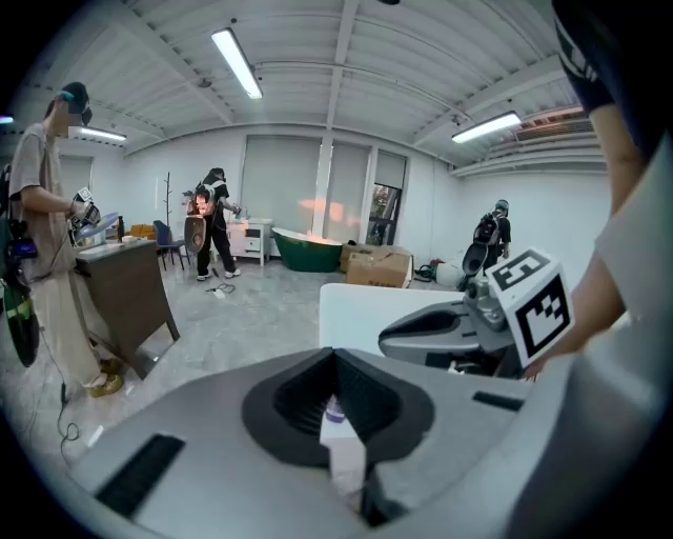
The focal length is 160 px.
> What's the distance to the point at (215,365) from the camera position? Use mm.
781
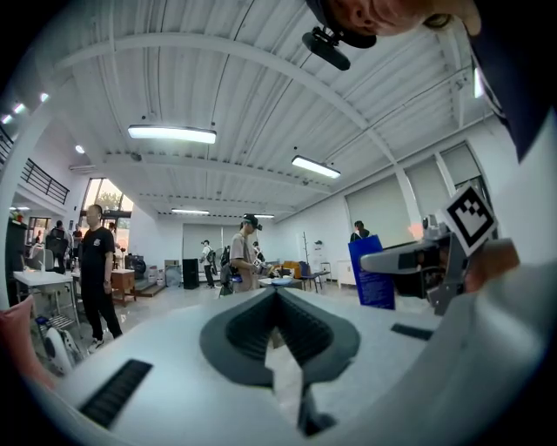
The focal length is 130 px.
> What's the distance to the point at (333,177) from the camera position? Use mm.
2596
